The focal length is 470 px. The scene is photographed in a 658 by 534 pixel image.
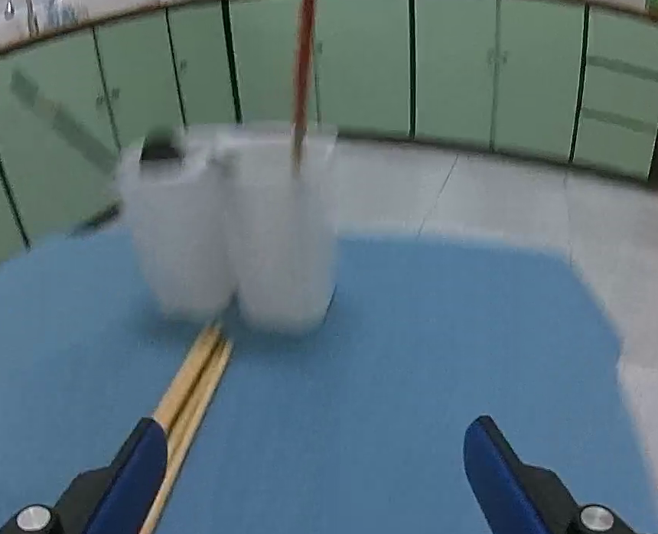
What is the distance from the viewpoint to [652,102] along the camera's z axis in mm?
1515

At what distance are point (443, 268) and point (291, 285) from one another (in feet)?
0.46

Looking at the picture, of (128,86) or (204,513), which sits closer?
(204,513)

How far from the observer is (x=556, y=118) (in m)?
1.76

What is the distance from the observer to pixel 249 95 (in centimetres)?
230.8

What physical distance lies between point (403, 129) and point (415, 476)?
2.04m

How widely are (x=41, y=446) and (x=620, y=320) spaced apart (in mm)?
1246

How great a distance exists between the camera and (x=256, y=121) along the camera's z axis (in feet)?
7.82

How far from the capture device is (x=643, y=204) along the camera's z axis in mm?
1609

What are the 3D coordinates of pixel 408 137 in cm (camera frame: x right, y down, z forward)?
(37.0, -60.4, 210.6)

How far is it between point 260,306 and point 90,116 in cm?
152.4

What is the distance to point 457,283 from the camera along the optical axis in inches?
14.37

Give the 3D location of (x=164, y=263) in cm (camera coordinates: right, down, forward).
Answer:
(-11.6, -0.4, 32.1)

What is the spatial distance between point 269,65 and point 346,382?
2.19 meters

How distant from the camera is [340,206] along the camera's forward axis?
1627 millimetres

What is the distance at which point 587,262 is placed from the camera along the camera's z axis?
127.6 centimetres

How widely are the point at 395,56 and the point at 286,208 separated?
1.90 metres

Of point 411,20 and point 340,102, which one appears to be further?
point 340,102

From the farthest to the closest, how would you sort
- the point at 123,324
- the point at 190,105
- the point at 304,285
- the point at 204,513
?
the point at 190,105, the point at 123,324, the point at 304,285, the point at 204,513

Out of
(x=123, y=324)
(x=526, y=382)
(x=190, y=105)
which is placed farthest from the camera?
(x=190, y=105)

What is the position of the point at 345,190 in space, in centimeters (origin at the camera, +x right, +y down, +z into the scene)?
(6.2, -28.8, 174.5)

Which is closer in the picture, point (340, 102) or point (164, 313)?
point (164, 313)

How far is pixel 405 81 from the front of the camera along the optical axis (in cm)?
196.2
